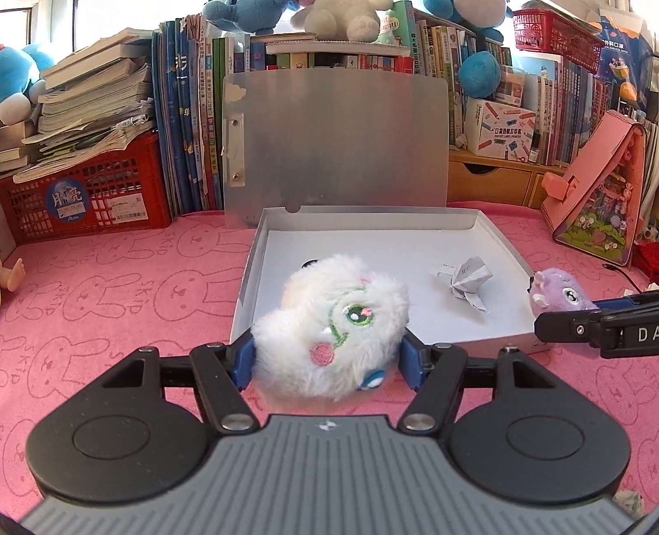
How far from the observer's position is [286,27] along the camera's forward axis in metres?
0.397

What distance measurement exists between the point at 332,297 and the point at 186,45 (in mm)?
377

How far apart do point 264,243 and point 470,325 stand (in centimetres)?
24.3

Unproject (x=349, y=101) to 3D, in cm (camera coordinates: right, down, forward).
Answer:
(2.8, -21.5, 37.9)

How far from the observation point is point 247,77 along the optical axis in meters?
0.350

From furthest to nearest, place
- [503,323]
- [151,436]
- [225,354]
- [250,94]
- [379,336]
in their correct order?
1. [250,94]
2. [503,323]
3. [379,336]
4. [225,354]
5. [151,436]

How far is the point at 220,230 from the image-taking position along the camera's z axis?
398 mm

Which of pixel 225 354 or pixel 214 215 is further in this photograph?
pixel 214 215

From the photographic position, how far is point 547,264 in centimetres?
36.1

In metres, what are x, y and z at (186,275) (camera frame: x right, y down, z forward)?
(-0.160, 0.019, 0.319)

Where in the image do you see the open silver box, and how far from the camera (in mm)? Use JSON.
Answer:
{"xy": [247, 284], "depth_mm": 271}

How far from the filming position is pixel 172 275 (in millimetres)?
318

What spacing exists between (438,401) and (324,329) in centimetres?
6.5

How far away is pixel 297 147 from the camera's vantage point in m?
0.394

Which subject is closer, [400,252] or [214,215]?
[400,252]

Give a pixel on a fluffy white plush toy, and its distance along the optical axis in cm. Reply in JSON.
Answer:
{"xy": [334, 325], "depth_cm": 12.6}

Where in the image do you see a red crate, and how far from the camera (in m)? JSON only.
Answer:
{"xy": [87, 194], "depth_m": 0.357}

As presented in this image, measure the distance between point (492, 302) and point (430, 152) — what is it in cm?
23.1

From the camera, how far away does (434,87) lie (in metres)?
0.371

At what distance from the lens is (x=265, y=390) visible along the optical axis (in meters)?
0.119

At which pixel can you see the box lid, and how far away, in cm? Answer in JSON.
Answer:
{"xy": [336, 144], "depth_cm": 39.9}
